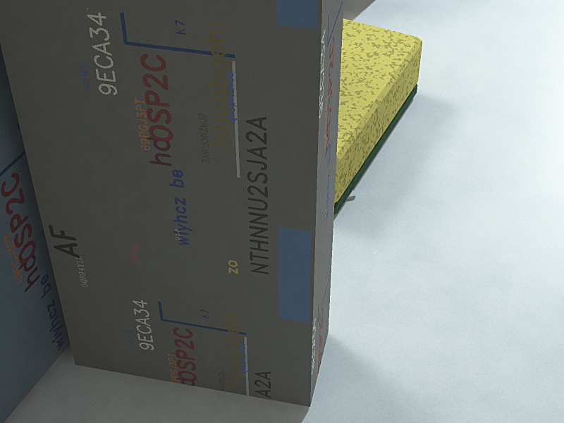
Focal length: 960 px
| the spot at <132, 116>/the spot at <347, 8> farther from lens | spot at <347, 8> |
| lens-to-spot at <301, 132> distance (centimeters) | 26.6 |
| front-most of the spot at <154, 295>, the spot at <395, 123> | spot at <154, 295> |
| Euclidean the spot at <132, 116>–the spot at <154, 295> (centimeters) | 7.6 |
| depth at the spot at <127, 55> (centimeters) | 26.2 |
| line length the spot at <301, 132> to the spot at <127, 55> (centimeters) | 5.2 |
| camera-to-spot at <113, 197> distance (centimeters) | 30.0 |
